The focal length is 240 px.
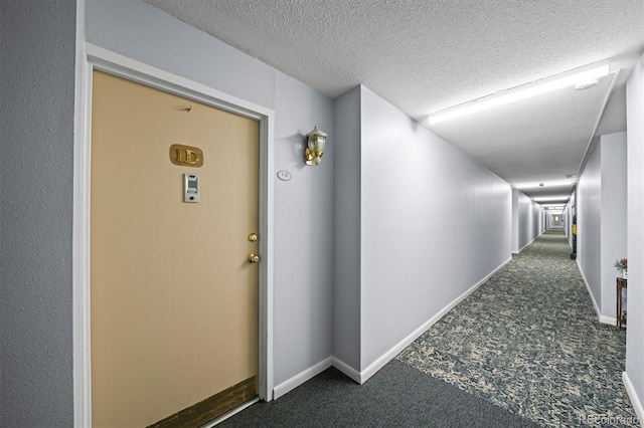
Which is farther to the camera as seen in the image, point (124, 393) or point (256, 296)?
point (256, 296)

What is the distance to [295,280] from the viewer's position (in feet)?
6.27

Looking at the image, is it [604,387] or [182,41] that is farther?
[604,387]

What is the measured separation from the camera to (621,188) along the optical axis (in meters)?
2.90

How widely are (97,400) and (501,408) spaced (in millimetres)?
2421

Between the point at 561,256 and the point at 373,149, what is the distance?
8.99 meters

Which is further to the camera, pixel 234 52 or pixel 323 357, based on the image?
pixel 323 357

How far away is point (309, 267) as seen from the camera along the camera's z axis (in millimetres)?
2002

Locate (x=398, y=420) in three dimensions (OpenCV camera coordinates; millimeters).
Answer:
(504, 1355, 1594)

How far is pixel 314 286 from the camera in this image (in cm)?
204

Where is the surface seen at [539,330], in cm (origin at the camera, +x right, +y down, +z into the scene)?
(250, 134, 280)

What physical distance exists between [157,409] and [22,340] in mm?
834

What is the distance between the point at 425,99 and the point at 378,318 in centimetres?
203

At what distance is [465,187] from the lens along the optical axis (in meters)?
3.98

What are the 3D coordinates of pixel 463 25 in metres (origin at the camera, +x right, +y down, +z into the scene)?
(0.79, -1.05, 1.36)

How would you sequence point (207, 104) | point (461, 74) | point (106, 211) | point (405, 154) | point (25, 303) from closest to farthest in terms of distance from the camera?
point (25, 303) < point (106, 211) < point (207, 104) < point (461, 74) < point (405, 154)

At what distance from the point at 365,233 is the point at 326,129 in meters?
0.98

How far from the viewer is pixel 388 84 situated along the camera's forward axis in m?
1.99

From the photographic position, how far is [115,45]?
117 centimetres

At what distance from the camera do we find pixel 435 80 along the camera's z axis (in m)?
1.93

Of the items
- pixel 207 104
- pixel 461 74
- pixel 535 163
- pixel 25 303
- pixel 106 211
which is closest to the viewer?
pixel 25 303

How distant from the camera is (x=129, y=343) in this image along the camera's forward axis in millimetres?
1279

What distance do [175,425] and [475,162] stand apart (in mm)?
5274
